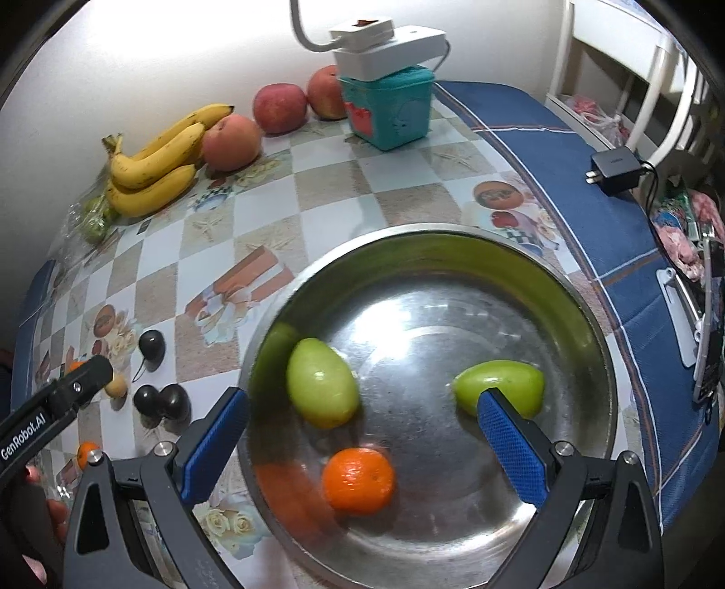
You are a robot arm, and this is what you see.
Between the surface at (509, 423) and the surface at (264, 461), the nearer to the camera turns out to be the surface at (509, 423).
The 3D distance between the surface at (561, 432) and the surface at (551, 404) comes to 2.2 centimeters.
The surface at (270, 229) appears at a camera distance of 23.0 centimeters.
The surface at (561, 432) appears at a camera distance of 13.7 centimeters.
Measured from the camera, the surface at (417, 235) is 17.5 centimeters away.
In the real scene, the surface at (509, 423) and the surface at (417, 235) are separated by 13.0 centimeters, point to point.
The camera sees the surface at (258, 307) at a depth of 20.2 centimeters.
The z-distance from the camera to the surface at (551, 404) is 14.8 centimeters.
